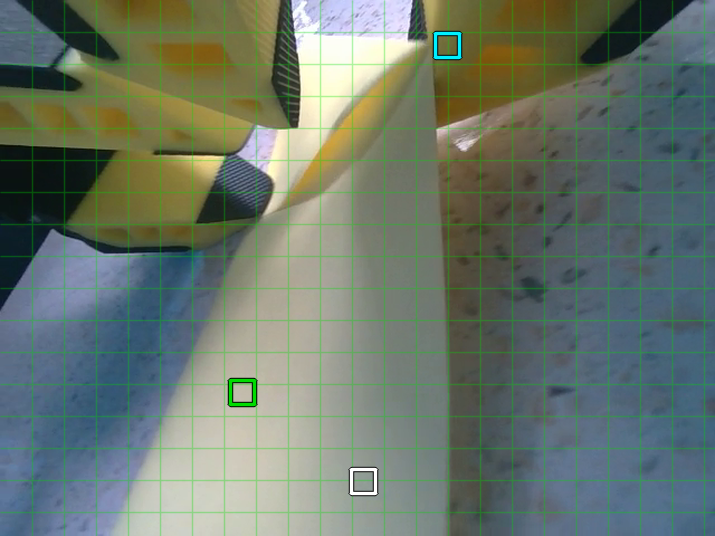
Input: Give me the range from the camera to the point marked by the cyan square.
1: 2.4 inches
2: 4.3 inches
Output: 1: 2.4 inches
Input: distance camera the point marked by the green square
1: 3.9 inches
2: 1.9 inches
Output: 1: 3.9 inches
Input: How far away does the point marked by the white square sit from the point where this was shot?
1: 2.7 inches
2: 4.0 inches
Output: 1: 2.7 inches
